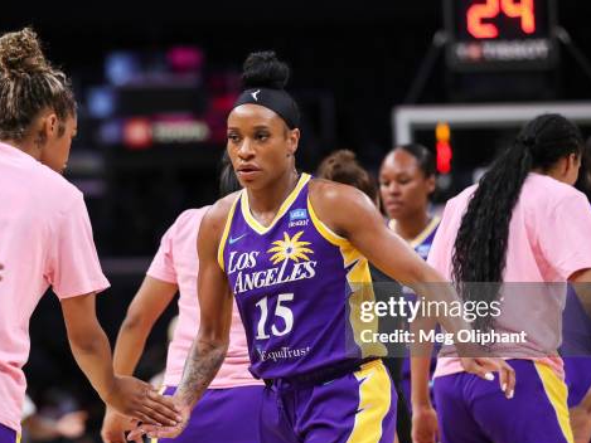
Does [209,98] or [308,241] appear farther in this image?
[209,98]

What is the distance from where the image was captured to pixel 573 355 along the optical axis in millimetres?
10710

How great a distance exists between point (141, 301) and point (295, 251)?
2.63 meters

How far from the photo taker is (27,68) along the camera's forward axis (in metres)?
8.67

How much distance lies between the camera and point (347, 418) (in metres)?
8.66

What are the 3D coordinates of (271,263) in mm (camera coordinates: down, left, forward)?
(149, 84, 8921)

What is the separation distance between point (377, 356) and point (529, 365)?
3.77 ft

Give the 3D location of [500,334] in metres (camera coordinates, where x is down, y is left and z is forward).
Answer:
(0.44, -0.80, 9.92)

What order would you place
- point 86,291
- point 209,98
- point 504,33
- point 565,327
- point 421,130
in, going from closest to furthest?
1. point 86,291
2. point 565,327
3. point 504,33
4. point 421,130
5. point 209,98

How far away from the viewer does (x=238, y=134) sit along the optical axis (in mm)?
9258

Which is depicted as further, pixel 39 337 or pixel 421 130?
pixel 39 337

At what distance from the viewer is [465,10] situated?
19754mm

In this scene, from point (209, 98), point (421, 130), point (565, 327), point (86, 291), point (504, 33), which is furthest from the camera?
point (209, 98)

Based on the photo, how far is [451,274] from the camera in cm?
1055

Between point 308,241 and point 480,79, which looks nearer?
point 308,241

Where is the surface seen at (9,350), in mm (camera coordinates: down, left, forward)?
(402, 890, 7874)

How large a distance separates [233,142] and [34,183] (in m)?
1.40

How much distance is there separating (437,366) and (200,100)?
18.2 metres

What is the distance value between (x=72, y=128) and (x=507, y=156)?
243cm

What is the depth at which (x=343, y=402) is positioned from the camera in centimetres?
871

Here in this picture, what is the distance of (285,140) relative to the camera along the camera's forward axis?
9.33 m

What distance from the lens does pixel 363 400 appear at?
28.7ft

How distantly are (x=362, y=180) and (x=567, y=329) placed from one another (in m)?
2.03
